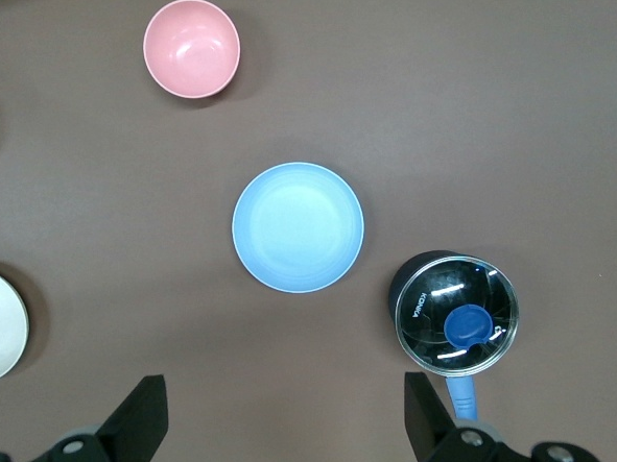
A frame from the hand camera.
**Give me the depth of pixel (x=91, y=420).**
666 mm

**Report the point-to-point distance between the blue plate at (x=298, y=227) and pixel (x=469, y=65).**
357 mm

